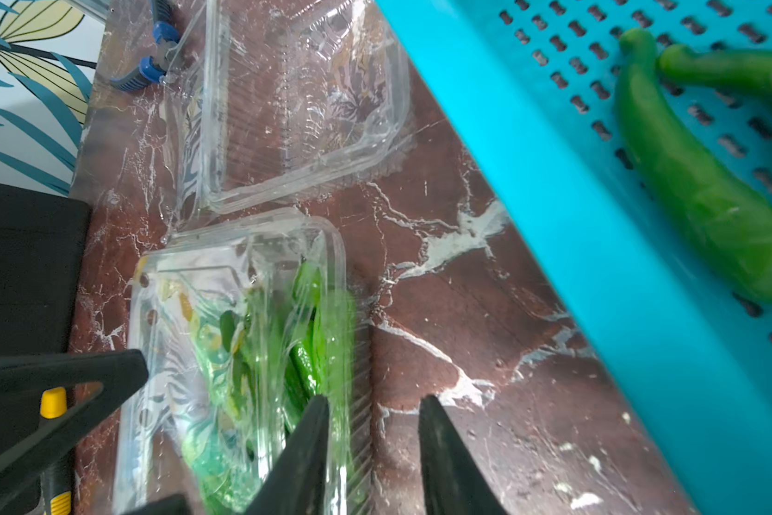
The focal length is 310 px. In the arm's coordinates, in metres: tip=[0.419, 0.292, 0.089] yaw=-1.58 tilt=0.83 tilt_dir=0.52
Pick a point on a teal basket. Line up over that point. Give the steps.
Teal basket: at (507, 29)
Going straight down, the gripper lands at: (442, 371)
Gap right in the picture ≈ 0.046 m
Gap up in the picture ≈ 0.161 m
Picture right, in the arm's axes = (cos(yaw), sin(yaw)) = (cos(-1.58), sin(-1.58)) = (-0.009, -1.000)
Picture up, in the arm's axes = (-sin(yaw), cos(yaw)) = (1.000, -0.009)
Move = gap right · picture right + gap up · picture up = 0.046 · (-0.009, -1.000) + 0.161 · (1.000, -0.009) = (0.161, -0.047) m
Target = tip + move = (0.419, 0.292) + (0.161, -0.047) = (0.580, 0.245) m
Length of the move = √(0.161² + (-0.047)²) = 0.168 m
Lined up to begin with (within 0.02 m)? 0.168 ≥ 0.02, so no
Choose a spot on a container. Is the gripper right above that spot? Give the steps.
Container: at (300, 72)
Going straight down, the gripper lands at: (442, 371)
Gap right in the picture ≈ -0.100 m
Gap up in the picture ≈ 0.194 m
Picture right, in the arm's axes = (cos(yaw), sin(yaw)) = (cos(-1.58), sin(-1.58)) = (-0.009, -1.000)
Picture up, in the arm's axes = (-sin(yaw), cos(yaw)) = (1.000, -0.009)
Move = gap right · picture right + gap up · picture up = -0.100 · (-0.009, -1.000) + 0.194 · (1.000, -0.009) = (0.195, 0.098) m
Target = tip + move = (0.419, 0.292) + (0.195, 0.098) = (0.614, 0.390) m
Length of the move = √(0.195² + 0.098²) = 0.218 m
Lined up (within 0.02 m)? 0.218 ≥ 0.02, so no
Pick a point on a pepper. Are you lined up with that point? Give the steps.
Pepper: at (673, 170)
Going straight down, the gripper lands at: (442, 371)
Gap right in the picture ≈ 0.093 m
Gap up in the picture ≈ 0.073 m
Picture right, in the arm's axes = (cos(yaw), sin(yaw)) = (cos(-1.58), sin(-1.58)) = (-0.009, -1.000)
Picture up, in the arm's axes = (-sin(yaw), cos(yaw)) = (1.000, -0.009)
Move = gap right · picture right + gap up · picture up = 0.093 · (-0.009, -1.000) + 0.073 · (1.000, -0.009) = (0.072, -0.094) m
Target = tip + move = (0.419, 0.292) + (0.072, -0.094) = (0.491, 0.198) m
Length of the move = √(0.072² + (-0.094)²) = 0.118 m
Lined up (within 0.02 m)? 0.118 ≥ 0.02, so no
